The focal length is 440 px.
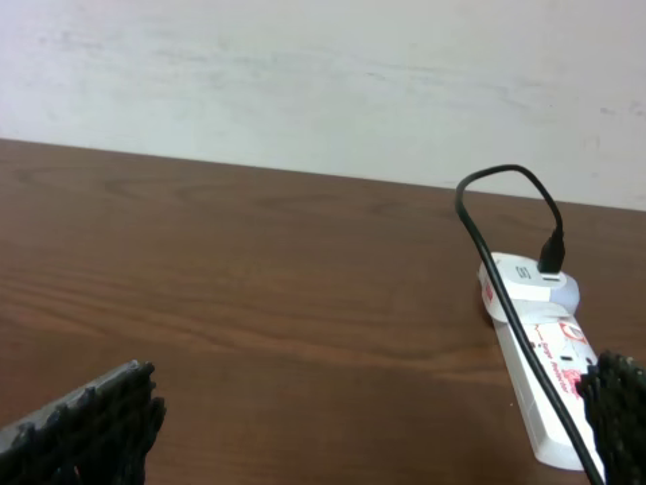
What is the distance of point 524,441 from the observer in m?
0.271

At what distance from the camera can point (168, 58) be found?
22.30 inches

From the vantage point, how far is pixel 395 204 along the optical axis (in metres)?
0.544

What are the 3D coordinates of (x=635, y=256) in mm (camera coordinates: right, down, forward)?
(360, 16, 471)

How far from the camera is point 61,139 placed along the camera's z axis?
648 millimetres

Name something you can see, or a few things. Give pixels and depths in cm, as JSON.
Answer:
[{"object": "black lead", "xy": [552, 249], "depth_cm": 33.2}]

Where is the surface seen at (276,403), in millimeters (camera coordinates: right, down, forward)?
(-30, 106, 290)

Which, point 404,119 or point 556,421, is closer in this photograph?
point 556,421

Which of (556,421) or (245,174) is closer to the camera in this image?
(556,421)

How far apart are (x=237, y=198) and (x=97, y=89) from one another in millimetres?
256

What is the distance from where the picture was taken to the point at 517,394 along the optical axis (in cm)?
30.0

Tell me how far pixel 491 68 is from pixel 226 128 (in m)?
0.352

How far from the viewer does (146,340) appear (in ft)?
1.095

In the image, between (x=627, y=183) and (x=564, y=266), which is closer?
(x=564, y=266)

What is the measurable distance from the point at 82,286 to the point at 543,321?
37.9 centimetres

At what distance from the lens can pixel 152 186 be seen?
1.817 ft

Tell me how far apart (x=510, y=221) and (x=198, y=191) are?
15.14 inches

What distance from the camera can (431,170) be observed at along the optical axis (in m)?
0.593
